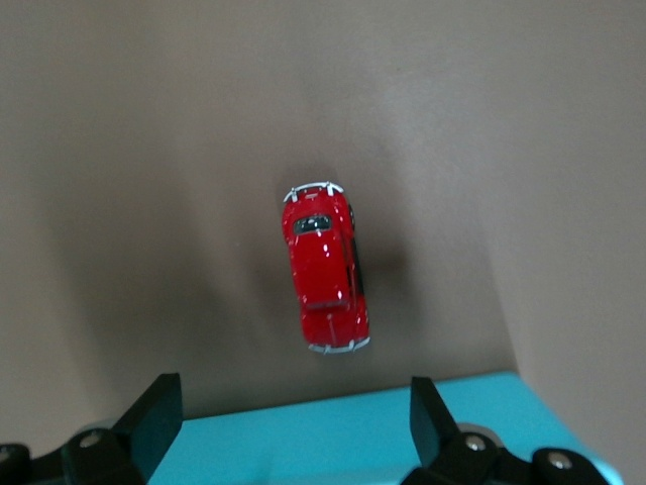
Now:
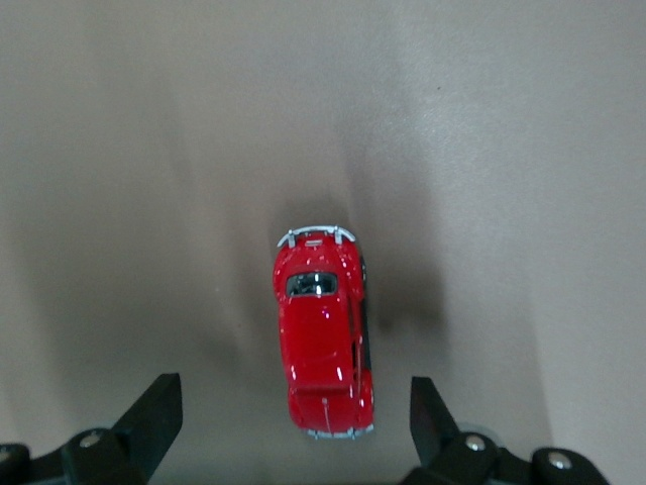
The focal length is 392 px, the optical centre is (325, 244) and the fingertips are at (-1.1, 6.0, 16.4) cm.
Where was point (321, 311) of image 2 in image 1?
[321, 245]
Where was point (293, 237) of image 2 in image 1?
[295, 193]
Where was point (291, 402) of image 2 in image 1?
[303, 324]
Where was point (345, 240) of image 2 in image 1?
[336, 192]
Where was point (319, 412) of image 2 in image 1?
[326, 327]
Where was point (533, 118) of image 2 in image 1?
[472, 86]
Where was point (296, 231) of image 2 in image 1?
[297, 188]
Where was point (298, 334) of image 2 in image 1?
[305, 265]
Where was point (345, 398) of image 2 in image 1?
[345, 313]
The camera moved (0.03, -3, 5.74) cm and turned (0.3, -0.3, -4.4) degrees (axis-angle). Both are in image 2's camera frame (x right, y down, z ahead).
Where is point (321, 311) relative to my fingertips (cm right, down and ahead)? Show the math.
Same point in image 1: (321, 245)
Lens distortion: small
Corrected for the turn = (321, 245) rotated by (-0.3, 0.3, 4.4) degrees = (323, 247)
Parallax in y = 247 - 311 = -64 px
Pixels from centre = 247 - 244 = 3 px
Depth = (focal length × move down - pixels from centre × move ahead) / parallax = (392 × (-3) - 3 × 5.74) / (-64) = (-1176 - 17.22) / (-64) = -1193.22 / (-64) = 18.6 cm
Right of the camera = (x - centre x) × depth / focal length = (321 - 325) × 18.6 / 392 = -0.2 cm
Down from the camera = (y - centre y) × depth / focal length = (311 - 244) × 18.6 / 392 = 3.2 cm
From the fingertips = (right, down, depth) - fingertips = (-0.2, 3.2, 18.6) - (-1.1, 6.0, 16.4) = (0.9, -2.8, 2.2) cm
Is that point where the fingertips would close? no
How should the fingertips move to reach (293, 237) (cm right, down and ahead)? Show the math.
Same point in image 1: (295, 193)
Lens distortion: small
Corrected for the turn = (295, 193) rotated by (-0.3, 0.3, 4.4) degrees = (301, 193)
Parallax in y = 193 - 237 = -44 px
Pixels from centre = 193 - 244 = -51 px
Depth = (focal length × move down - pixels from centre × move ahead) / parallax = (392 × (-3) - (-51) × 5.74) / (-44) = (-1176 - (-292.74)) / (-44) = -883.26 / (-44) = 20.1 cm
Right of the camera = (x - centre x) × depth / focal length = (293 - 325) × 20.1 / 392 = -1.6 cm
Down from the camera = (y - centre y) × depth / focal length = (237 - 244) × 20.1 / 392 = -0.4 cm
From the fingertips = (right, down, depth) - fingertips = (-1.6, -0.4, 20.1) - (-1.1, 6.0, 16.4) = (-0.5, -6.4, 3.7) cm
Is that point where the fingertips would close? no
